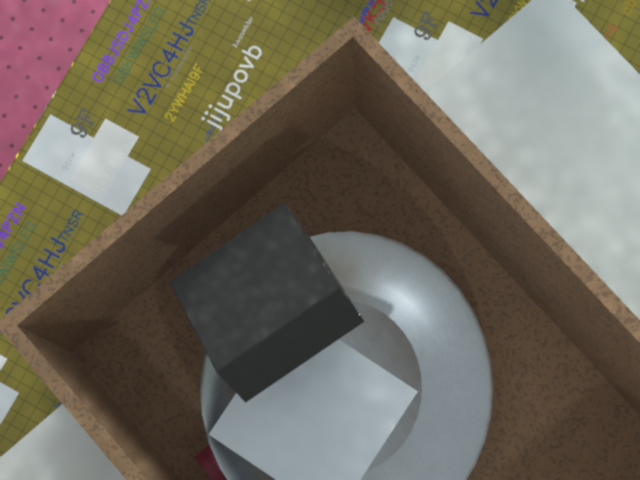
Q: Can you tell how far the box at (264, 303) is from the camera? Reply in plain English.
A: That's 34.0 in.
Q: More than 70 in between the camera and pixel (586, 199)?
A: Nope
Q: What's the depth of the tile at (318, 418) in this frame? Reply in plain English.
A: Approximately 36.1 in.
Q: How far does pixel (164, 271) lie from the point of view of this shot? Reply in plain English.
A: 40.9 in, roughly.
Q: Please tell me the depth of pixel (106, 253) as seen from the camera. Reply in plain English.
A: About 34.9 in from the camera.
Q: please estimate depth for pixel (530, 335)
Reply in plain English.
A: Maybe 40.4 in.
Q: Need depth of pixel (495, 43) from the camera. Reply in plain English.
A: The depth is 42.1 in.
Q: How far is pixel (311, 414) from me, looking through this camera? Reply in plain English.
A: Depth: 36.1 in.
